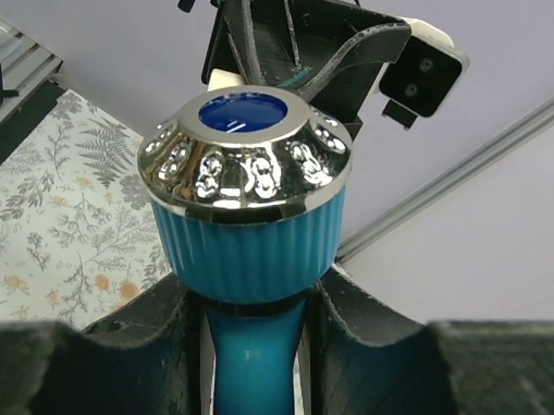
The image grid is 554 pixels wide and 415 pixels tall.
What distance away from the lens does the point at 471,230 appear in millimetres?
795

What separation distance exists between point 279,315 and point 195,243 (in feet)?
0.087

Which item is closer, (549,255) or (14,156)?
(14,156)

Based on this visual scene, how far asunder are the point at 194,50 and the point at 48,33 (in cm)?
25.7

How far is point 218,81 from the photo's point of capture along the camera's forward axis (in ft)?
0.595

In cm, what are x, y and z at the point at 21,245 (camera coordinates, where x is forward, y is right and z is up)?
(51.2, -31.5, -4.7)

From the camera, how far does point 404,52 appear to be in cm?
26.2

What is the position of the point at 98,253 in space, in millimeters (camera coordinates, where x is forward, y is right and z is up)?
(581, -247, -63)

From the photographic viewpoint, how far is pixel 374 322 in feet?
0.253

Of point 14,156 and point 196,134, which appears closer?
point 196,134

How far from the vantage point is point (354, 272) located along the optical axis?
993 mm

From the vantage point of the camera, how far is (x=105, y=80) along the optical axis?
0.770 meters

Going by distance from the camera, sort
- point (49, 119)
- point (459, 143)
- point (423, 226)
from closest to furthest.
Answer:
point (49, 119), point (459, 143), point (423, 226)

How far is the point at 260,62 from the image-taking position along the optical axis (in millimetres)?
176

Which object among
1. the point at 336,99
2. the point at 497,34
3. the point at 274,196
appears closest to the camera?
the point at 274,196

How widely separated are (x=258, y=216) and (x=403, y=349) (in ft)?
0.097

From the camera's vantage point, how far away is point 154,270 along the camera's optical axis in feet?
2.060

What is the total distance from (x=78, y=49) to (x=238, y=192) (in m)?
0.802

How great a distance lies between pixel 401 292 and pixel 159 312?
83.1 cm

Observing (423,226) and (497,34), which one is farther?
(423,226)

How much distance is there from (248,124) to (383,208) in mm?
920

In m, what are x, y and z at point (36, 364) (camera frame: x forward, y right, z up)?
(0.032, -0.019, -0.012)

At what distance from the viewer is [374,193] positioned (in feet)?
3.053
